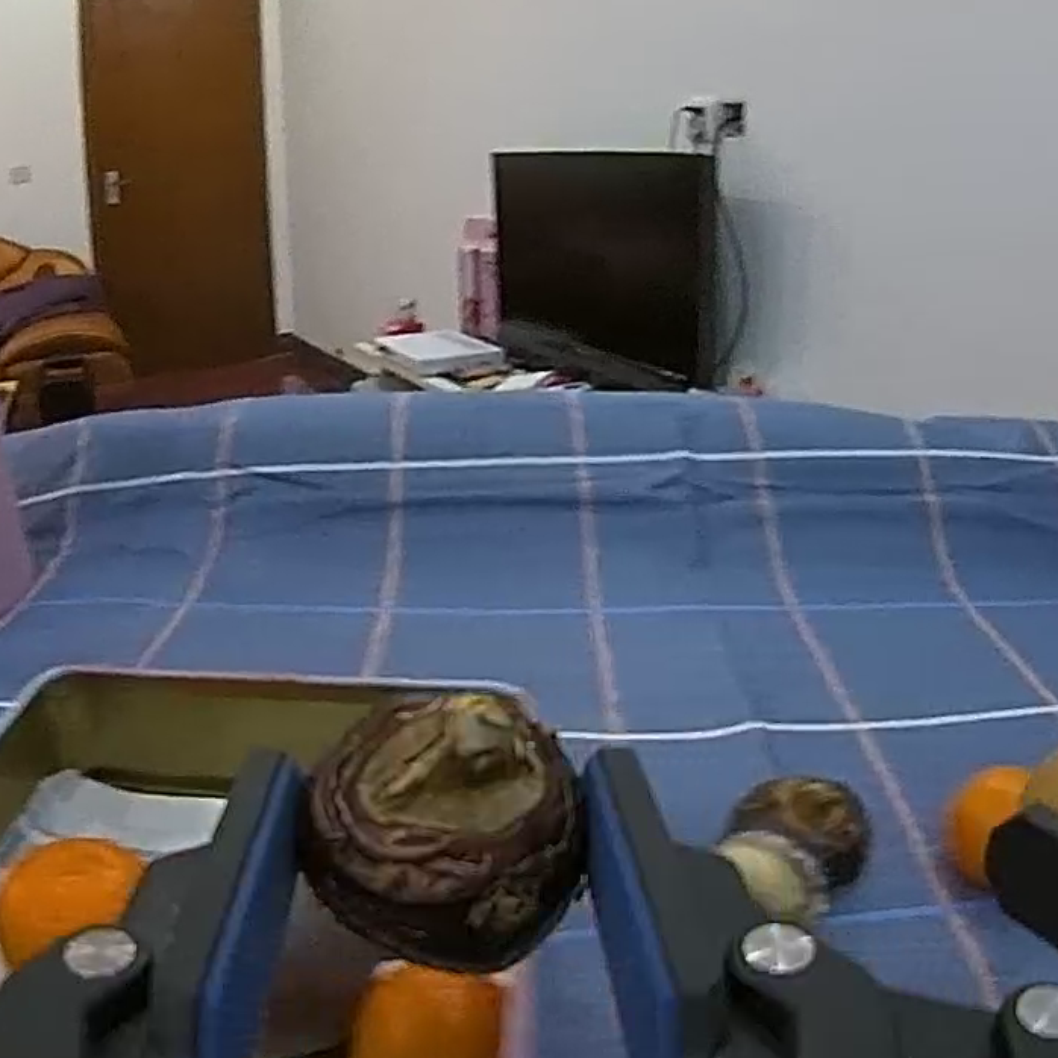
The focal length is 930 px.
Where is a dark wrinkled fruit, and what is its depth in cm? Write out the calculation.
Pixel: (444, 820)
Edges: (345, 737), (553, 925)
Span in pixels = sqrt((553 - 345)^2 + (925 - 737)^2) = 280 px
True span ≈ 3.5 cm
Depth = focal length * true span / span in pixels = 930 * 3.5 / 280 = 11.6 cm
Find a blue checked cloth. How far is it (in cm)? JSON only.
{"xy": [655, 534], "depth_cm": 42.2}
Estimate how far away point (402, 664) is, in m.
0.356
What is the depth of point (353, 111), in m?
3.262
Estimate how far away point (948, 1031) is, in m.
0.068
